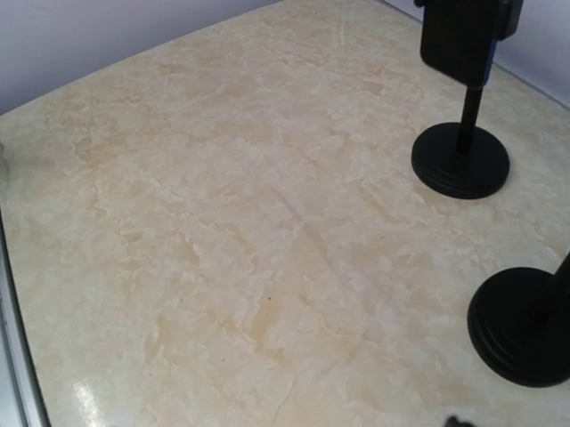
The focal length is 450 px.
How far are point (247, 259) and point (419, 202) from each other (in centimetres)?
19.1

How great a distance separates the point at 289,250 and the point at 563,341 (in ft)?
0.864

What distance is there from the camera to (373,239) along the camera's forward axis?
44.5 centimetres

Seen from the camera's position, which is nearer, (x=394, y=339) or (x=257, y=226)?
(x=394, y=339)

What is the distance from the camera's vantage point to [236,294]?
0.418m

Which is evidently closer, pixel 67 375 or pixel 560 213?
pixel 67 375

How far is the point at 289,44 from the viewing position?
706mm

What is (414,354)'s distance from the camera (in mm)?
365

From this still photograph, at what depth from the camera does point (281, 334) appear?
38.9 cm

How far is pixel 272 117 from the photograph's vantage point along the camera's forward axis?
0.583m

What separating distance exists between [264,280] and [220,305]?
4.7 cm

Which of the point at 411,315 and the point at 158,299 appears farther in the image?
the point at 158,299

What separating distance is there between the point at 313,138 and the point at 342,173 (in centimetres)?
7.1

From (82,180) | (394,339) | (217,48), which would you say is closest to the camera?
(394,339)

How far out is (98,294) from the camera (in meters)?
0.431

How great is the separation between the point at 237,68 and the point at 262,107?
0.113 metres

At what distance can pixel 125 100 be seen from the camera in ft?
2.121

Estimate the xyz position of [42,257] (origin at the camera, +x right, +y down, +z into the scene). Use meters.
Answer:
(-0.263, 0.048, 0.467)

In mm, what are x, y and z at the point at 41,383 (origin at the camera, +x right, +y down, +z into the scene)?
(-218, 156, 372)

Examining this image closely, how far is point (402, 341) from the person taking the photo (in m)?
0.374

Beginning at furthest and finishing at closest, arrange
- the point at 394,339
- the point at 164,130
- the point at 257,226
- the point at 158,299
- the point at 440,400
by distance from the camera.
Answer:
the point at 164,130
the point at 257,226
the point at 158,299
the point at 394,339
the point at 440,400

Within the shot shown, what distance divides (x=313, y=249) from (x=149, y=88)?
38.8 centimetres

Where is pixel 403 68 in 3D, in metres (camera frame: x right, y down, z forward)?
(0.179, -0.213, 0.635)
